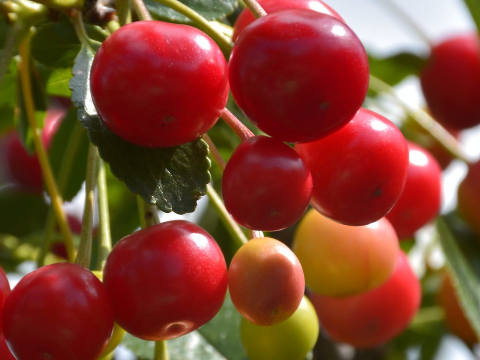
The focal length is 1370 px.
Q: Please compute the straight-line distance between the cherry stem at (42, 149) and the red cherry at (298, 74). (in meters)
A: around 0.055 m
Q: As seen in the photo, which lies farther from the camera: the point at (297, 127) or the cherry stem at (42, 149)?
A: the cherry stem at (42, 149)
Q: Please verify whether the lens is less than 0.08 m from the red cherry at (298, 74). Reply YES or NO.
A: NO
Q: Compute the depth of the point at (244, 270) in camera coordinates. (in meters)
A: around 0.190 m
Q: how far away is the point at (323, 87) from the camera in this shot
(in meters)
A: around 0.181 m
Q: Distance of the point at (297, 127) relative to the point at (273, 171)? (in meters)
A: around 0.007 m
